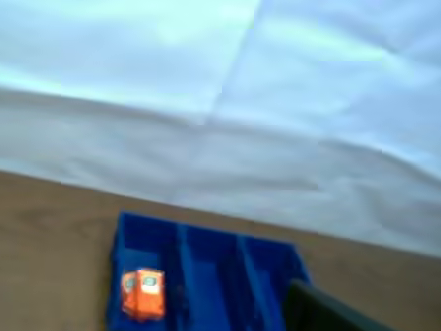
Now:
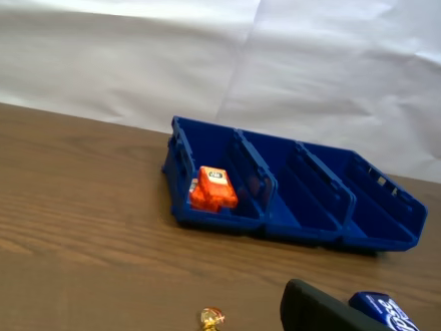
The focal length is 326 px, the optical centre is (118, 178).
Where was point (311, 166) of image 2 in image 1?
[243, 272]
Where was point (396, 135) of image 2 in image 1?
[347, 208]
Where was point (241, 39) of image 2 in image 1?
[199, 125]
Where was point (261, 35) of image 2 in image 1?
[220, 122]
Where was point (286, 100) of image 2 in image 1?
[243, 176]
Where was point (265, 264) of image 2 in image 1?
out of view
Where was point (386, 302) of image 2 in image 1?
out of view
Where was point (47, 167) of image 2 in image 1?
out of view
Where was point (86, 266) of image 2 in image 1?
out of view
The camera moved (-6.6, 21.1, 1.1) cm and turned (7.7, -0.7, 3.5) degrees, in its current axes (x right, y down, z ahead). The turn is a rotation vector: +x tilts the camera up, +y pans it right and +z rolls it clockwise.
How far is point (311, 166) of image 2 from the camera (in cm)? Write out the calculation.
Match in image 1: (243, 272)
Lens distortion: small
Without the rotation = (243, 272) rotated by (-7.7, 0.7, -3.5) degrees = (261, 314)
Disparity in y = 314 - 166 = 148 px
Pixels from centre = 314 - 178 = 136 px
Depth = (focal length · move down - pixels from centre · move ahead) / disparity = (326 · 21.1 - 136 · 1.1) / 148 = (6878.6 - 149.6) / 148 = 6729 / 148 = 45.5 cm
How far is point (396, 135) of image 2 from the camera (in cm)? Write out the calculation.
Match in image 1: (347, 208)
Lens distortion: small
Without the rotation = (347, 208) rotated by (-7.7, 0.7, -3.5) degrees = (360, 239)
Disparity in y = 239 - 135 = 104 px
Pixels from centre = 239 - 178 = 61 px
Depth = (focal length · move down - pixels from centre · move ahead) / disparity = (326 · 21.1 - 61 · 1.1) / 104 = (6878.6 - 67.1) / 104 = 6811.5 / 104 = 65.5 cm
